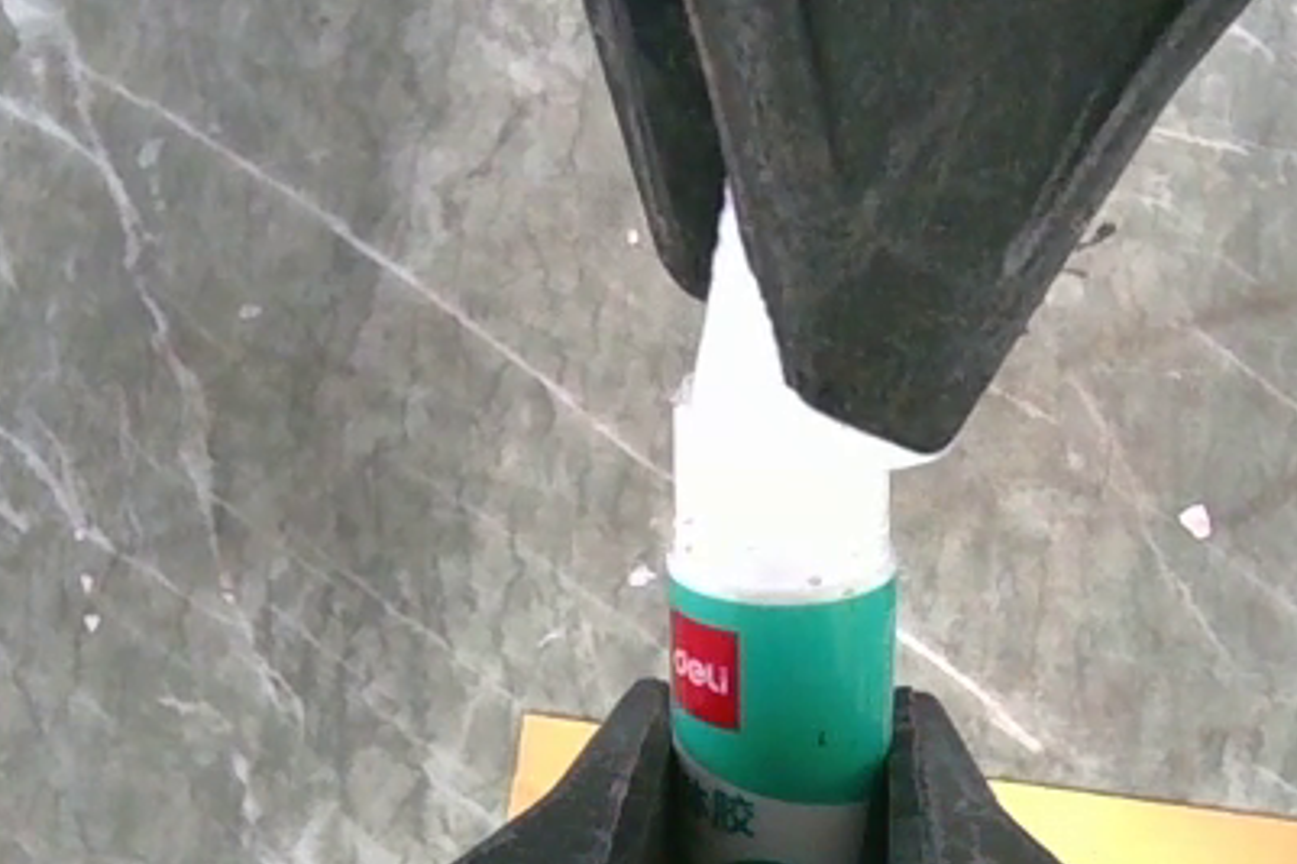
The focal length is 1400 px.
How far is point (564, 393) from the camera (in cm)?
39.3
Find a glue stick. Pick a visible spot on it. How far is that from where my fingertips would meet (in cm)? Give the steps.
Where the fingertips would meet: pixel (802, 713), depth ≈ 14.9 cm
Glue stick: pixel (781, 477), depth ≈ 10.5 cm
Forward = object depth − fingertip depth = 10.5 − 14.9 = -4.4 cm
Right of the fingertips ≈ 0.0 cm
Down from the fingertips ≈ -2.3 cm
Straight-line distance = √(forward² + right² + down²) = √((-4.4)² + 0.0² + (-2.3)²) = 5.0 cm
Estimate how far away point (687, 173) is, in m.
0.104
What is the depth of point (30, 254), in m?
0.383
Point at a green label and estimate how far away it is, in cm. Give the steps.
Pixel: (781, 668)
Opposite edges: (677, 833), (871, 833)
Size in pixels = 871 − 677 = 194 px
Actual size ≈ 1.4 cm
Distance from the camera = focal length × actual size ÷ size in pixels = 1400 × 1.4 ÷ 194 = 10.1 cm
